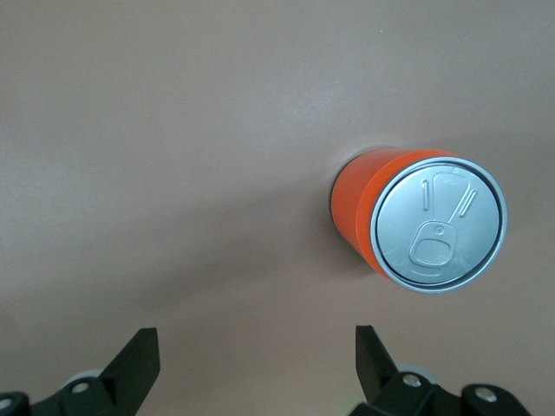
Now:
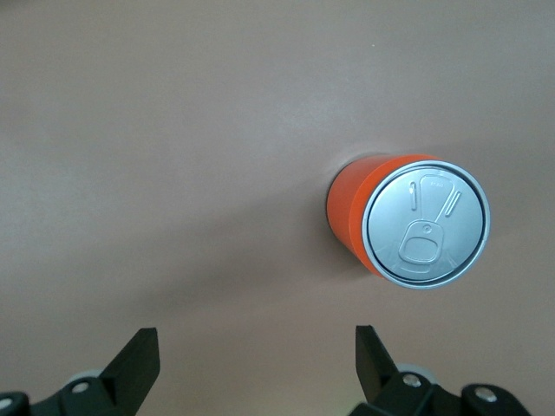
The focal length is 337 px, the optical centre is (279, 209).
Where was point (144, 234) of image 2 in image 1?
[140, 232]
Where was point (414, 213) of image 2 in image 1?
[427, 213]
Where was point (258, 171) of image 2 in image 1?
[259, 165]
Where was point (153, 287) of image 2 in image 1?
[151, 286]
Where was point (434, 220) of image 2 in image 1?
[447, 221]
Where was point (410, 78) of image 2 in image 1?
[420, 66]
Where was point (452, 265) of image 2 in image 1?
[465, 268]
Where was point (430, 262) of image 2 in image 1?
[442, 264]
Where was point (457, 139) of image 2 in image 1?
[468, 131]
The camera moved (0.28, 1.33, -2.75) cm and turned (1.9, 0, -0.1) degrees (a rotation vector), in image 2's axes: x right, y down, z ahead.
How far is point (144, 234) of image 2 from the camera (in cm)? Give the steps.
Same point in image 1: (140, 232)
Lens distortion: small
Corrected for the turn = (140, 232) rotated by (-1.9, 0, 0.1) degrees = (140, 243)
Shift in y = 243 - 234 = 9 px, too small to triangulate
Estimated depth ≈ 61.7 cm
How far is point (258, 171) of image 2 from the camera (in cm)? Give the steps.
Same point in image 1: (259, 165)
Lens distortion: small
Corrected for the turn = (259, 165) rotated by (-1.9, 0, 0.1) degrees = (259, 176)
Shift in y = 176 - 171 = 5 px, too small to triangulate
Estimated depth ≈ 60.6 cm
